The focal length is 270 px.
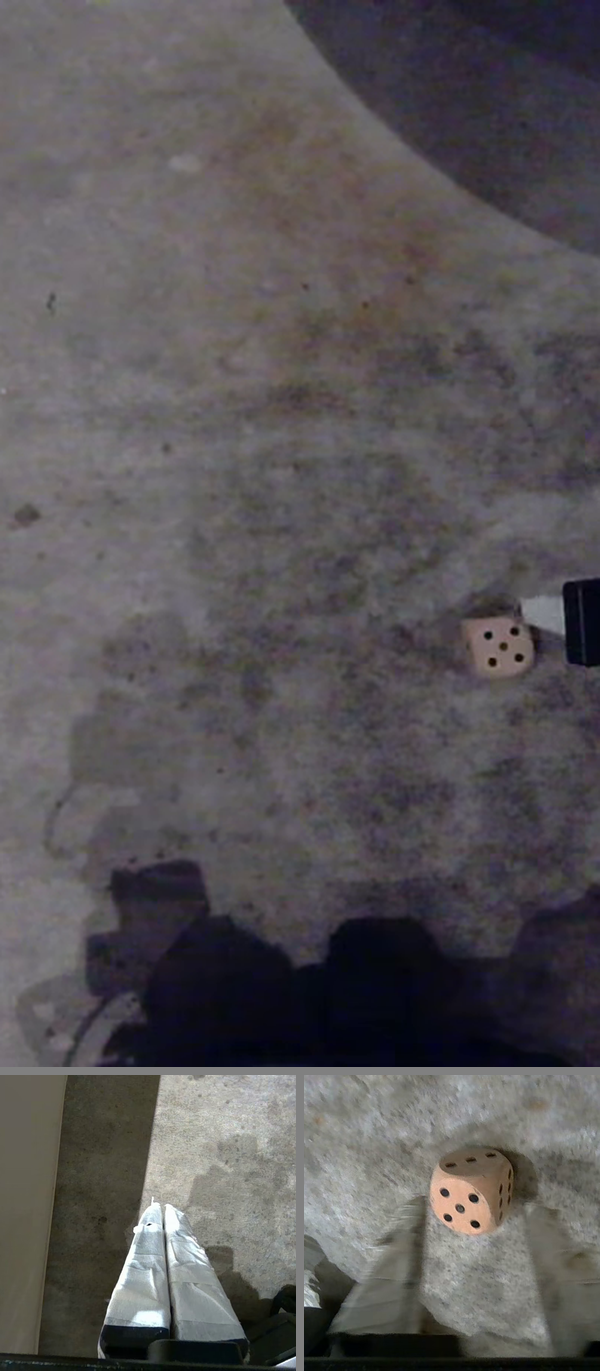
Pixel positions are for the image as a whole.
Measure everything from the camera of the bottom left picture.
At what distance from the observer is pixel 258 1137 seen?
526mm

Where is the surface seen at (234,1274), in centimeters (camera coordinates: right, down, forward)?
(18.0, 10.9, 56.8)

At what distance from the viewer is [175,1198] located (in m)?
0.538

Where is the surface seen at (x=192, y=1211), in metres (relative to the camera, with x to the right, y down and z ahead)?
(0.090, -0.022, 0.543)

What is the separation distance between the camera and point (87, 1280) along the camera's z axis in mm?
559

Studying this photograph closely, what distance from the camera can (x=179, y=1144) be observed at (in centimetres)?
52.3

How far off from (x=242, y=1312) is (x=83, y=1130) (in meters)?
0.502

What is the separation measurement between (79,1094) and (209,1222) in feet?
1.161

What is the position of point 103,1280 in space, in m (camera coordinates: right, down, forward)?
(-0.095, 0.123, 0.560)

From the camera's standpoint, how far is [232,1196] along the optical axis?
1.778 ft

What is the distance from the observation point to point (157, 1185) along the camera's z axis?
53.4cm

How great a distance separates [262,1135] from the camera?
526 mm

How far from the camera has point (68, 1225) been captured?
21.14 inches

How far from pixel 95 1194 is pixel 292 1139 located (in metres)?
0.399

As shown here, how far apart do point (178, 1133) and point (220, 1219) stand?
18.9 cm

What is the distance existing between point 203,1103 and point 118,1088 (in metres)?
0.163

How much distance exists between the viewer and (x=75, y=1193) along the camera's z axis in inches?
20.77

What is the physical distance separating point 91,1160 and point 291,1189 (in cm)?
40.0
